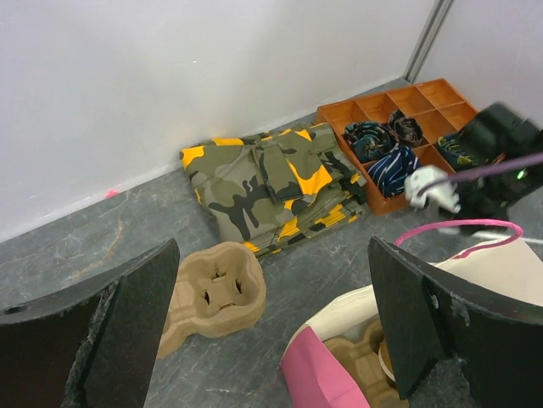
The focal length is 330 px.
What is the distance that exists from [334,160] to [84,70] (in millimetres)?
421

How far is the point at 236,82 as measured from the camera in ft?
1.955

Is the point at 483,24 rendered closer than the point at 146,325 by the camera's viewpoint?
No

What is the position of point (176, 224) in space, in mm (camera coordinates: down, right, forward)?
(34, -173, 580)

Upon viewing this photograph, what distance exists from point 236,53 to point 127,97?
0.188m

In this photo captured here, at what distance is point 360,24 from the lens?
66.0 cm

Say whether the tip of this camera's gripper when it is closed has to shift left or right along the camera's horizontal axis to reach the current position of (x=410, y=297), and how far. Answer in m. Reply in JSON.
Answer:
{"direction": "right", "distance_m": 0.044}

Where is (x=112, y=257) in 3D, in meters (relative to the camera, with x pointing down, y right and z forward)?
(0.086, -0.266, 0.537)

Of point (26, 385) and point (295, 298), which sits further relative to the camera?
point (295, 298)

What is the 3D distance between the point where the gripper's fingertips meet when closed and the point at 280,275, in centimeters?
40.5

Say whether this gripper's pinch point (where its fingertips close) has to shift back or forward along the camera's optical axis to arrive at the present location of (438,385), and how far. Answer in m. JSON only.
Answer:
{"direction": "back", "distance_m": 0.063}

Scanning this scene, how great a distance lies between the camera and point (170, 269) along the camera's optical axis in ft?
0.452

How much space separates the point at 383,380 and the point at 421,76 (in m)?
0.757

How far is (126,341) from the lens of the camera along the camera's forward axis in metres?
0.098

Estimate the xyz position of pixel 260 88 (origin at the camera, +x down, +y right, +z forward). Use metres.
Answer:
(-0.223, -0.031, 0.638)

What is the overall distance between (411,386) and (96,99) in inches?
20.54

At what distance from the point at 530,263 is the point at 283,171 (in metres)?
0.401

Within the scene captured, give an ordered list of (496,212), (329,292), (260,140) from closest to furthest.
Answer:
(496,212) → (329,292) → (260,140)

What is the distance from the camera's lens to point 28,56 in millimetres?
391

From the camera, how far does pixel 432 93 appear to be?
79.4 centimetres

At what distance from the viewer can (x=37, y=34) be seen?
38.2cm

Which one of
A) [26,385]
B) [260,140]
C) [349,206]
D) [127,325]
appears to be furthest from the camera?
[260,140]

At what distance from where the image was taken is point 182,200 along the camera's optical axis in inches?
23.98

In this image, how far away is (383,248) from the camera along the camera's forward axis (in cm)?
13.1

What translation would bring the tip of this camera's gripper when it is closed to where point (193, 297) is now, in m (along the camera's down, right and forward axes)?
(0.096, -0.102, 0.266)

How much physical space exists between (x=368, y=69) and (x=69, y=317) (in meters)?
0.838

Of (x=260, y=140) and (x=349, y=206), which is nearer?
(x=349, y=206)
